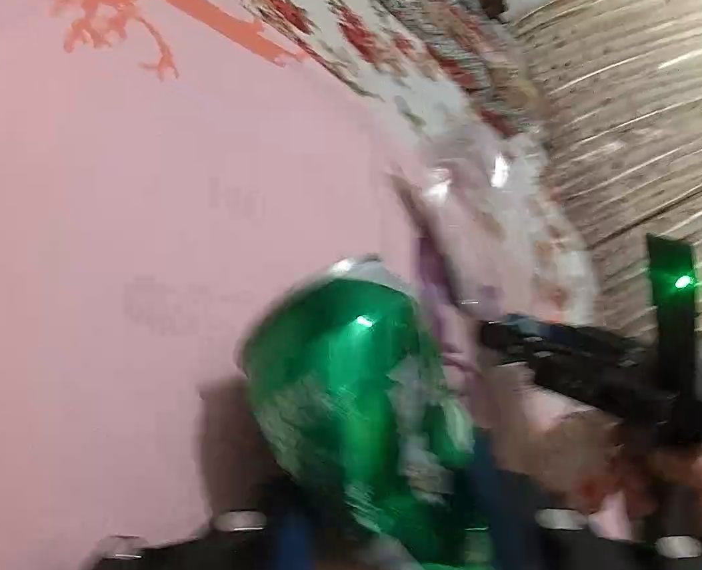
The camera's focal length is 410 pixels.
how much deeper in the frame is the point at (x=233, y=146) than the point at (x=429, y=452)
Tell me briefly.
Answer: The gap is 10.2 cm.
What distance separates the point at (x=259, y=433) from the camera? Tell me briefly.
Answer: The camera is 13.1 cm from the point at (x=259, y=433).
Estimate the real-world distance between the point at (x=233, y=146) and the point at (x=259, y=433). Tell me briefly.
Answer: It comes to 13.7 cm.
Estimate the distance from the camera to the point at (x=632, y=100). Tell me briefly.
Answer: About 137.0 cm from the camera.
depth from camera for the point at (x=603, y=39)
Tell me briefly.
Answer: Roughly 152.9 cm.
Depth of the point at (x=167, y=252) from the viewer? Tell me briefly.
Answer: It's roughly 13.7 cm from the lens.
